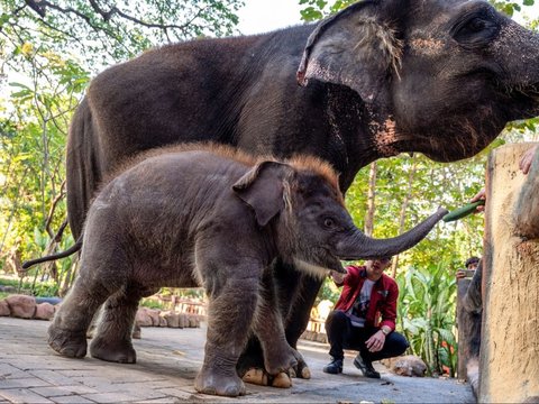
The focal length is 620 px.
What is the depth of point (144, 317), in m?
8.781
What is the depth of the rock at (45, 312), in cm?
728.1
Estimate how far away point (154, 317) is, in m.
9.242
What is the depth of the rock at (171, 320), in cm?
968.8
